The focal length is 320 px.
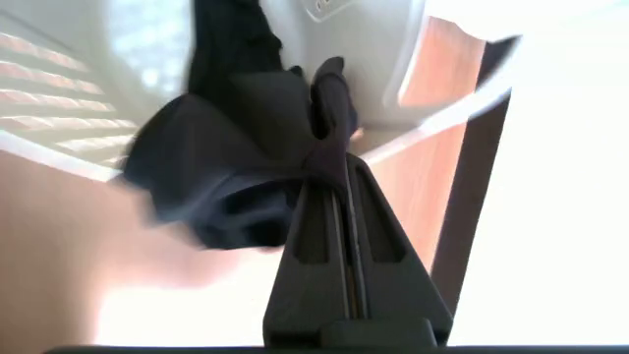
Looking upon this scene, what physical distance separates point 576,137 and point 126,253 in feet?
2.32

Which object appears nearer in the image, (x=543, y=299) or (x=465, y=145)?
(x=543, y=299)

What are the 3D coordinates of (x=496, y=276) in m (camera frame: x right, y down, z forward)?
(0.305, 0.168, 0.534)

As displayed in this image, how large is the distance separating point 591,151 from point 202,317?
648mm

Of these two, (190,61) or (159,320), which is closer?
(190,61)

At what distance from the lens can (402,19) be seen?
30.4 cm

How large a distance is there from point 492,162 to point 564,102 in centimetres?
14.3

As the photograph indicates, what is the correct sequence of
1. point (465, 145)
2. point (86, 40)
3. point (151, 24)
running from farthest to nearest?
point (465, 145) → point (151, 24) → point (86, 40)

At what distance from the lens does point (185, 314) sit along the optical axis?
21.75 inches

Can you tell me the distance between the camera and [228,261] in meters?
0.56

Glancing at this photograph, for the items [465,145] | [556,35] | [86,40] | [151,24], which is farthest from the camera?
[465,145]

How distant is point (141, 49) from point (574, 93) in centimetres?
62.9

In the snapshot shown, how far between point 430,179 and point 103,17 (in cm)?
60.4

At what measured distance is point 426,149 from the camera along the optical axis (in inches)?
24.98

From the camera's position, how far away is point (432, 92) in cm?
62.3

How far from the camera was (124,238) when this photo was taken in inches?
20.30

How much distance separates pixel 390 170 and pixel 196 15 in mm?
421

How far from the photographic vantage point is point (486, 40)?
2.082 feet

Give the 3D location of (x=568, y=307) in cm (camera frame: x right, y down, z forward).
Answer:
(33.7, 17.4, 42.3)

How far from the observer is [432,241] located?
66.2cm

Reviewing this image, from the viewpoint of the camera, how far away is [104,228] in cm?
50.7

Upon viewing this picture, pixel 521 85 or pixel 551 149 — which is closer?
pixel 551 149

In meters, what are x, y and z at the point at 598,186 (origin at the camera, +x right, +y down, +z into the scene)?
(0.369, 0.013, 0.415)
